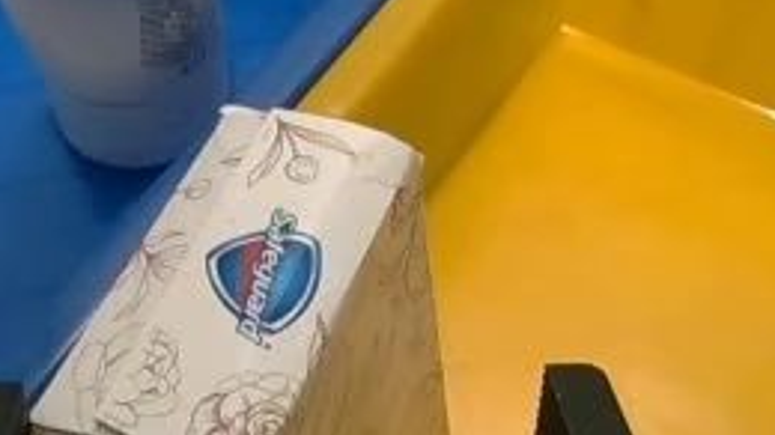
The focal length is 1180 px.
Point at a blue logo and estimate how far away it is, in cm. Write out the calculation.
Pixel: (266, 275)
Opposite edges: (226, 306), (321, 244)
Size in the image = sqrt((321 - 226)^2 + (306 - 244)^2) = 113 px
True size ≈ 1.6 cm
Distance from the camera = focal length * true size / size in the image = 1180 * 1.6 / 113 = 16.7 cm
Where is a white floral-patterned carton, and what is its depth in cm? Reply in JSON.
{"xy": [245, 409], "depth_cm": 14.2}
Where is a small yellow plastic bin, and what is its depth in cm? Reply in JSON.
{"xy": [707, 58], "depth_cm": 29.2}
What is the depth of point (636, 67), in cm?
30.5
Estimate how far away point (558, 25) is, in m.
0.311
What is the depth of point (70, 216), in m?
0.301
